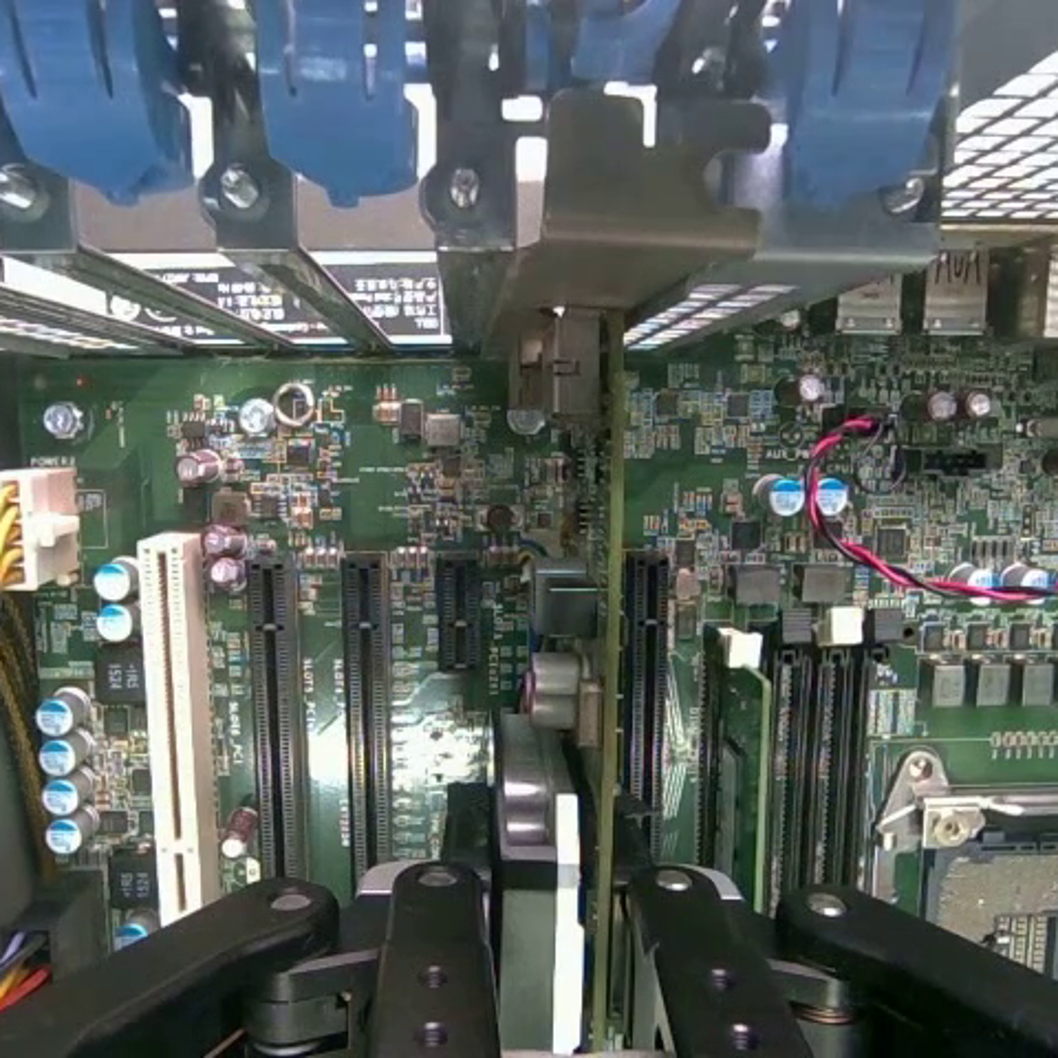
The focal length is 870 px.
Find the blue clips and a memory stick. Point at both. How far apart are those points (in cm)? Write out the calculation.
Blue clips: at (336, 91), depth ≈ 6.6 cm
Memory stick: at (741, 748), depth ≈ 18.5 cm
Offset across the image ≈ 10.2 cm
Depth offset = 18.5 - 6.6 = 11.9 cm
Distance = √(offset across the image² + depth offset²) = √(10.2² + 11.9²) = 15.7 cm
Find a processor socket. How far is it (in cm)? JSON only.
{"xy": [1030, 882], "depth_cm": 20.6}
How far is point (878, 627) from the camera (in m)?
0.18
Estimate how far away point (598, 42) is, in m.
0.07
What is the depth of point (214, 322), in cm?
14.0
